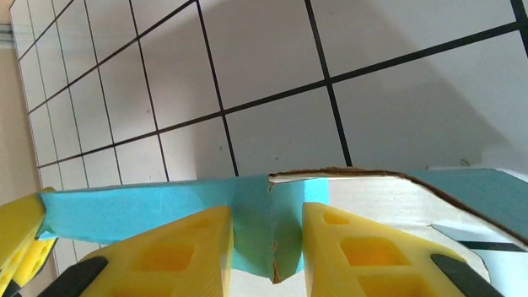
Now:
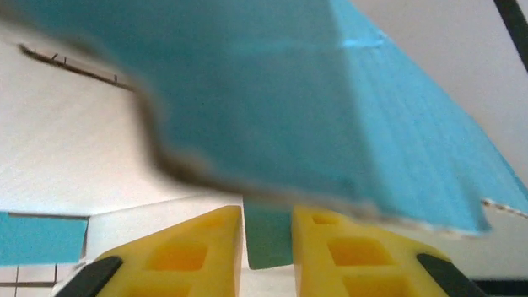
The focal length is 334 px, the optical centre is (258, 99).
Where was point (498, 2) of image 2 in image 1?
out of view
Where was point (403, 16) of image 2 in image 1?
[483, 101]
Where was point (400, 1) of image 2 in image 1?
[482, 91]
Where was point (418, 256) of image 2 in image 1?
on the gripper
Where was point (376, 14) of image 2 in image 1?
[465, 95]
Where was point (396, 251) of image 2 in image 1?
on the gripper
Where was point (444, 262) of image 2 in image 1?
on the gripper
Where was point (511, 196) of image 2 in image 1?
out of view
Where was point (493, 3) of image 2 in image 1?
out of view
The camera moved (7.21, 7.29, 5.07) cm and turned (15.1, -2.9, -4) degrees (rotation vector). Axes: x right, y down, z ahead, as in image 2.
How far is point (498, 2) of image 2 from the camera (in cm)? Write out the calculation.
Same point in image 1: out of view, so can't triangulate
Depth ≈ 8.0 cm
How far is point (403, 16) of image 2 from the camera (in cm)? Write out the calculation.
Same point in image 1: (483, 101)
Lens distortion: small
Without the rotation = (483, 101) rotated by (-15.1, 2.9, 4) degrees = (516, 211)
Shift in y = 211 - 16 = 195 px
Pixels from centre = 211 - 99 = 112 px
Depth = (focal length · move down - pixels from centre · move ahead) / shift = (334 · 7.29 - 112 · 5.07) / 195 = (2434.86 - 567.84) / 195 = 1867.02 / 195 = 9.6 cm
